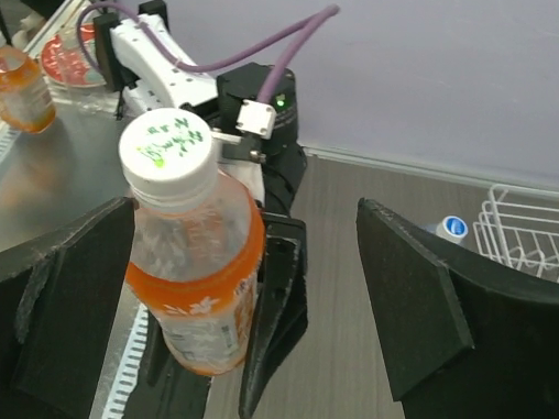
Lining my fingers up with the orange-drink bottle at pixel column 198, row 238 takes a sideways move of 1.5 cm left.
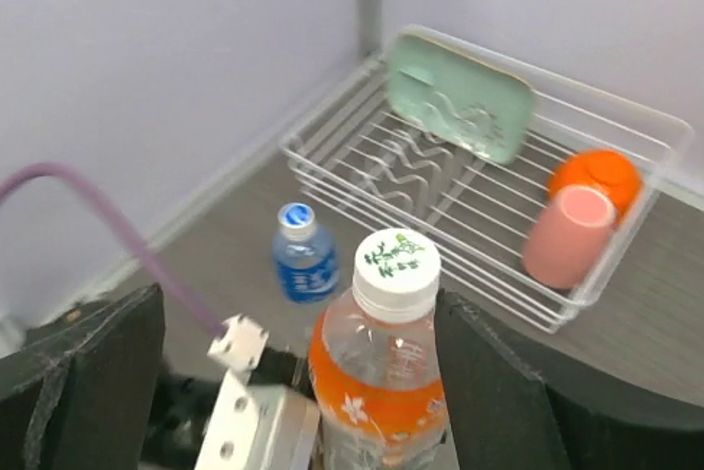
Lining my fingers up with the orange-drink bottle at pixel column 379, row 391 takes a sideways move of 3.0 cm right.
